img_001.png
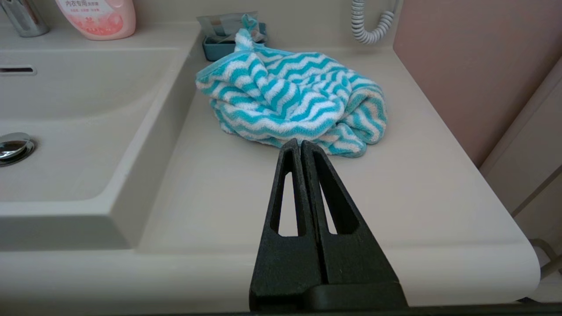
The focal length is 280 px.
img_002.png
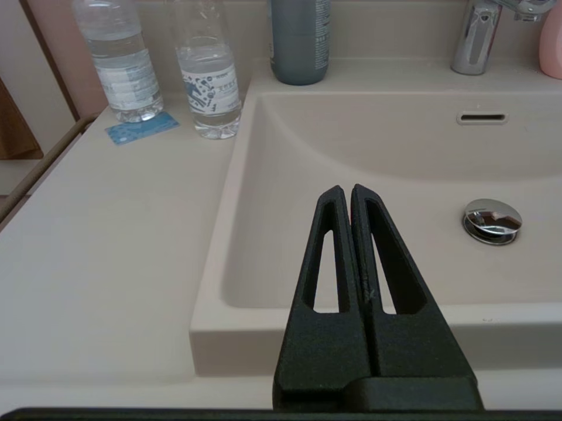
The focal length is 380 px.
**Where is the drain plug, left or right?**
right

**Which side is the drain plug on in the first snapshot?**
left

